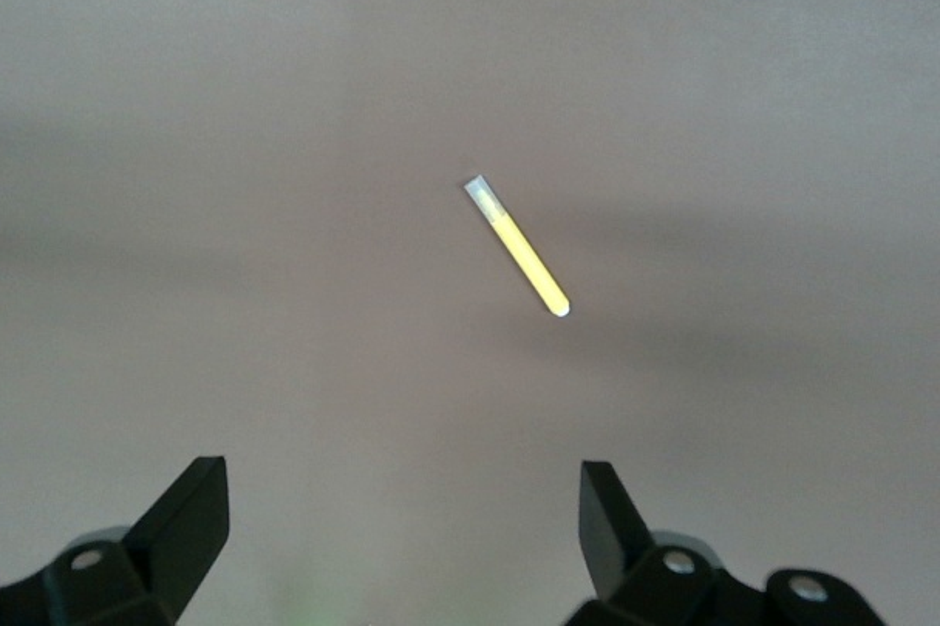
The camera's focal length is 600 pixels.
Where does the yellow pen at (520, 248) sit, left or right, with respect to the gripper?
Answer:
Right.
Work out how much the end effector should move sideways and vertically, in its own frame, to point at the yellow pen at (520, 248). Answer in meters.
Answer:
Right by 0.07 m, up by 0.03 m.
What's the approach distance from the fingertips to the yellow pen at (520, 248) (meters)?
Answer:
0.32 m.
